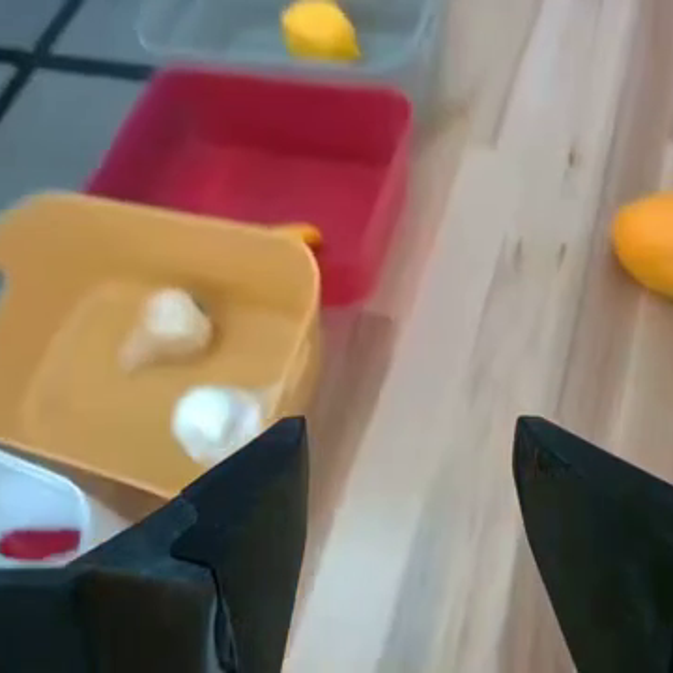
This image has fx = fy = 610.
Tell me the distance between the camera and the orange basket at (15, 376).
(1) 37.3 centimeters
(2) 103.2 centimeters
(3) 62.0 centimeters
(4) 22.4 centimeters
(1)
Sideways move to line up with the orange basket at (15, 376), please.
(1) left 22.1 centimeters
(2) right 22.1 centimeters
(1)
